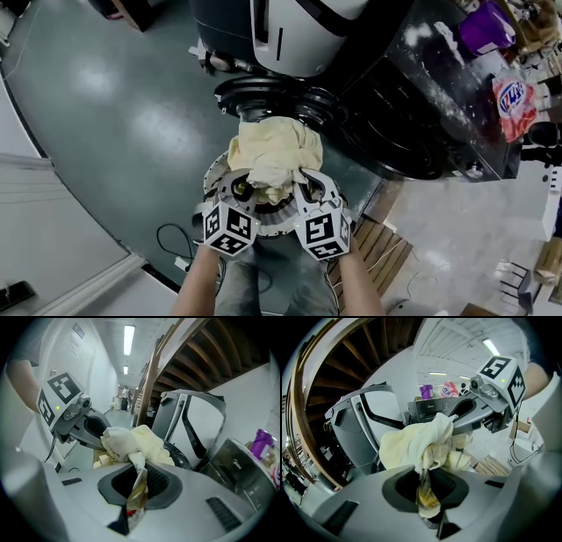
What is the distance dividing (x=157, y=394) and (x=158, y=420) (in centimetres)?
116.3

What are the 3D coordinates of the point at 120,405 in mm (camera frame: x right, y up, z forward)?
(-1373, 1442, 3784)

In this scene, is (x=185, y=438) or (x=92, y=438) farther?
(x=185, y=438)

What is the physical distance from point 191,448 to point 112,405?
4.085 meters

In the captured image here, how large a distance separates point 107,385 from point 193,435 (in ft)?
10.333

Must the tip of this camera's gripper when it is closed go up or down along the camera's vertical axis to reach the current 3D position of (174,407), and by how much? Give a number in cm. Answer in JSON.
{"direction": "up", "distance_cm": 24.8}

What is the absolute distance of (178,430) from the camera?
1.713 feet

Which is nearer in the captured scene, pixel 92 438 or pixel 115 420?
pixel 92 438

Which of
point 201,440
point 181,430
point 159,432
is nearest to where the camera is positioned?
point 201,440

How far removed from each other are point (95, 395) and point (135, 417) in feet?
4.450

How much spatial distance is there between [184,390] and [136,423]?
48.42 inches

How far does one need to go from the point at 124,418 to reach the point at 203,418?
8.606 ft

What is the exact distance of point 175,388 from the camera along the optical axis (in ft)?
4.232

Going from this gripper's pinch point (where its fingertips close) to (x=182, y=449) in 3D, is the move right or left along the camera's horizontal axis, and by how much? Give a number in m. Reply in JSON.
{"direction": "right", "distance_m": 0.335}

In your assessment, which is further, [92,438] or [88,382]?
[88,382]

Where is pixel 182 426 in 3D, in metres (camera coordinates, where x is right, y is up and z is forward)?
(0.319, 0.017, 0.491)

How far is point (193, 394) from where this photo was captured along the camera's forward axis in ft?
1.323

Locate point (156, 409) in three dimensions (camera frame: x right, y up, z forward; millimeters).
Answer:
(383, 543, 1761)

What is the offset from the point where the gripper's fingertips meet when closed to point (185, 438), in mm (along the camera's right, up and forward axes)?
(341, -24, 361)

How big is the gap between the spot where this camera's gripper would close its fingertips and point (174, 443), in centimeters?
53.4

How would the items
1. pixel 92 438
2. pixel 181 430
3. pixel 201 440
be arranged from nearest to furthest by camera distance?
1. pixel 92 438
2. pixel 201 440
3. pixel 181 430

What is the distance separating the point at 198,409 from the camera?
15.19 inches

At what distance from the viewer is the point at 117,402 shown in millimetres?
3657

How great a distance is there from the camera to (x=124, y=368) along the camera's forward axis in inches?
96.43

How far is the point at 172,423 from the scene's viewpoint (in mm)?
575

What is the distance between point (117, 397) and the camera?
3535 mm

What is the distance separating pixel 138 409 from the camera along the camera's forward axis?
64.37 inches
